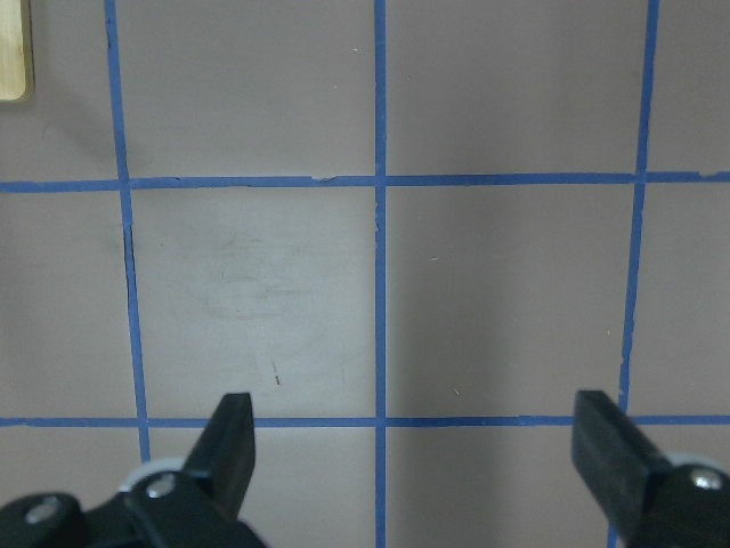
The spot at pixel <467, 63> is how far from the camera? 473 mm.
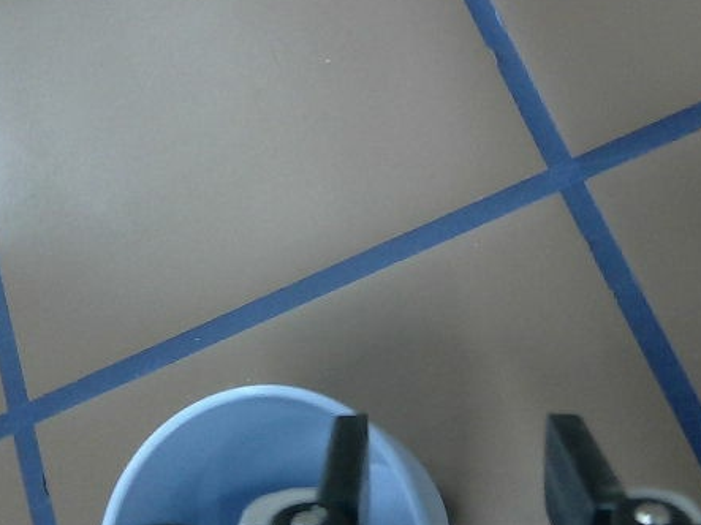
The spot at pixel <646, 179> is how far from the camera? 265 mm.
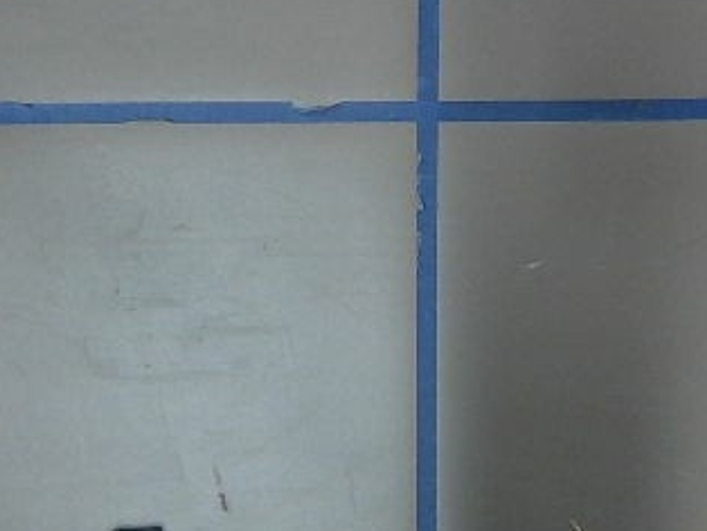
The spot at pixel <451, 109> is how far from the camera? 493 mm.
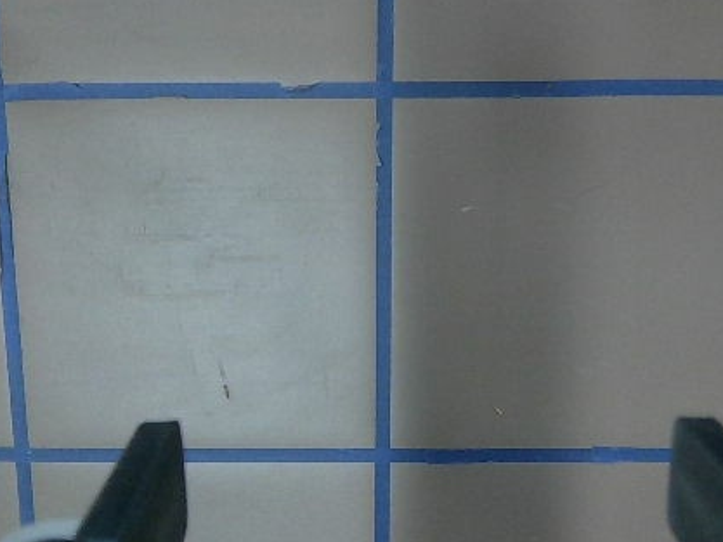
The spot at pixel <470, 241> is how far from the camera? 506 mm.
